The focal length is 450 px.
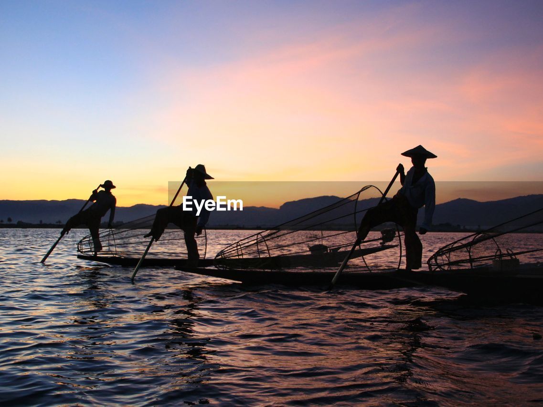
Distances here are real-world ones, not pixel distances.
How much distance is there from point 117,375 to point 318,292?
682cm

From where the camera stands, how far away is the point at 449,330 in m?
7.22

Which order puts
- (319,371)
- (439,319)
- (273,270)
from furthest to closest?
(273,270)
(439,319)
(319,371)

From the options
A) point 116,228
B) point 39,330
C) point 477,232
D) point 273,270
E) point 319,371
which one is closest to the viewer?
point 319,371

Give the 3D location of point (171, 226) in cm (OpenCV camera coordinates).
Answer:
(-313, 73, 1389)

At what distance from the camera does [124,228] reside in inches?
673

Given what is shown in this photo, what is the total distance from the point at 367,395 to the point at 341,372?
0.69 m

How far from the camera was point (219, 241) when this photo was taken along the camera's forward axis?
5663 centimetres

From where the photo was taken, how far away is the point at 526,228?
960 cm

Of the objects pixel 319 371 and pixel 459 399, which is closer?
pixel 459 399

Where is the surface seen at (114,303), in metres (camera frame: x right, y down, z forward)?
(-3.32, 2.12, 9.36)

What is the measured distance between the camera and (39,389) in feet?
14.2

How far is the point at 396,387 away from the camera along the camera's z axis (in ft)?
14.8

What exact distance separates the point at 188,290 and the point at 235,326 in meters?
4.56

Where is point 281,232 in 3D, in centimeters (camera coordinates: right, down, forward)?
(27, 79, 1204)

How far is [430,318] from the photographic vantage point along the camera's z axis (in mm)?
8266

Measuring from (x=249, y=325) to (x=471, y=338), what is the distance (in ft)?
11.3

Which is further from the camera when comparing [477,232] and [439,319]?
[477,232]

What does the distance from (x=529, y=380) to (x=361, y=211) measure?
259 inches

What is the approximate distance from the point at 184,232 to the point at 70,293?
3500 mm

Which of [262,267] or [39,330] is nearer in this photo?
[39,330]

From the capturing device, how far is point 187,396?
420 cm

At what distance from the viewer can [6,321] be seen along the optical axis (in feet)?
24.4
